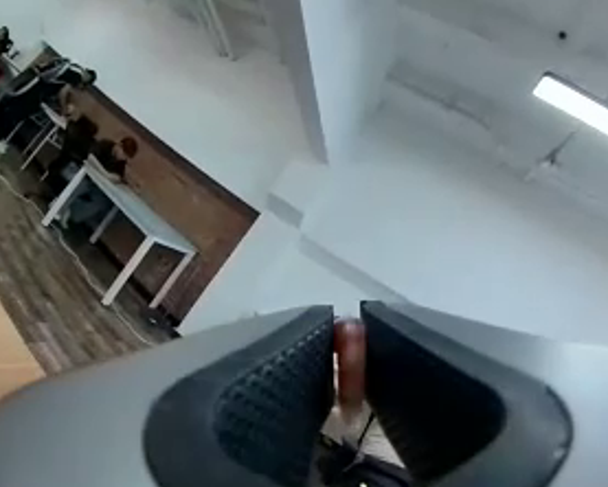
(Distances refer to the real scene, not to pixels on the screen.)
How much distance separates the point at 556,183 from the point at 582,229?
0.544m

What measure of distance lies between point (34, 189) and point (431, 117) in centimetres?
440.6

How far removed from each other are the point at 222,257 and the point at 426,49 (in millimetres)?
2758

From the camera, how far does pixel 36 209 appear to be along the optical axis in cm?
296.0

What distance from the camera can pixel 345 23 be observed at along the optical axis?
1.669 metres

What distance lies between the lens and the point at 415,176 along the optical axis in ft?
9.868

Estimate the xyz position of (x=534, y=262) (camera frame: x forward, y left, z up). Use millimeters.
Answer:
(2689, -2066, -283)

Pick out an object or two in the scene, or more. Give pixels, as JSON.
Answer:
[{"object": "small pinkish-brown shrimp", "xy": [345, 345]}]

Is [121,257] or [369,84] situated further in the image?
[121,257]

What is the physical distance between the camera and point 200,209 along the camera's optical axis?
3459mm

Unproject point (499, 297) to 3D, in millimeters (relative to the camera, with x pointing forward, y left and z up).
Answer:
(2719, -1680, -554)

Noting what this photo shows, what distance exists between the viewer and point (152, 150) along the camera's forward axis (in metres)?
3.657

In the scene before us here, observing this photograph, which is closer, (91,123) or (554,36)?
(554,36)

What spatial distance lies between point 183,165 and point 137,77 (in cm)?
157.5

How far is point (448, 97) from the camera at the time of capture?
2679 mm

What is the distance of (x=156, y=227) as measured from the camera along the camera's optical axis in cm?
299.6

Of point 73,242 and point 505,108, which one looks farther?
point 73,242

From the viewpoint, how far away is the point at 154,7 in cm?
406.7
